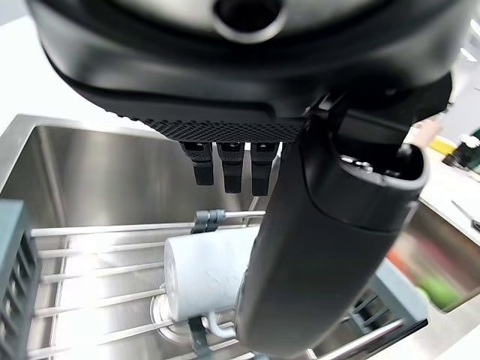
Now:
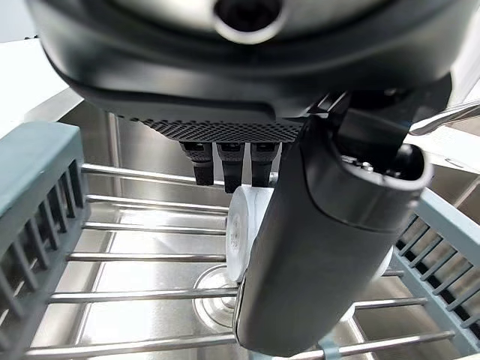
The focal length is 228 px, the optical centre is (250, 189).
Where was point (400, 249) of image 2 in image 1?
hidden
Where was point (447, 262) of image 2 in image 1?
hidden
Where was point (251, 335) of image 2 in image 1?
on the gripper
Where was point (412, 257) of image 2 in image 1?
hidden
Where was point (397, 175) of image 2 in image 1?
on the gripper
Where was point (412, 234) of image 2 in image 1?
hidden
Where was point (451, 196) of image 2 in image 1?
hidden
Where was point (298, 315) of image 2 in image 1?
on the gripper
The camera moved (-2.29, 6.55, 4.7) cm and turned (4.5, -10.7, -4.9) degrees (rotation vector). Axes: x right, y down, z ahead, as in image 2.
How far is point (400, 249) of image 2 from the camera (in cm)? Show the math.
Match in image 1: hidden, so can't triangulate
Depth by eye ≈ 26.4 cm
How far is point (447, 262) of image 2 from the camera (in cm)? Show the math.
Match in image 1: hidden, so can't triangulate
Depth by eye ≈ 21.8 cm
